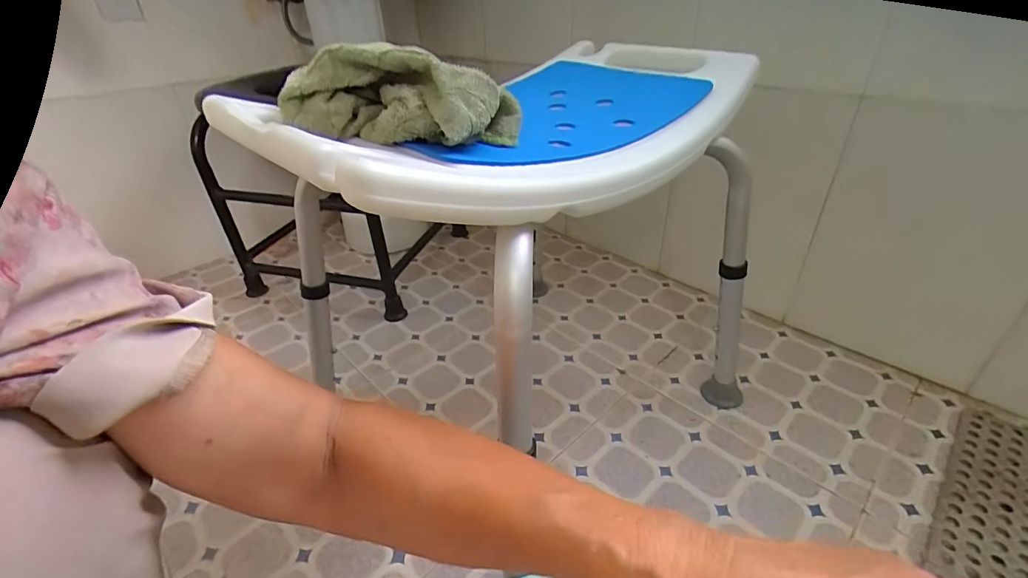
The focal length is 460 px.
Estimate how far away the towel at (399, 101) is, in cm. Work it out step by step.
Edge pixels: (278, 96), (518, 102)
Physical span ≈ 16.9 cm
Span in pixels = √((518 − 278)² + (102 − 96)²) = 240 px
Depth = focal length × physical span / span in pixels = 460 × 16.9 / 240 = 32.4 cm
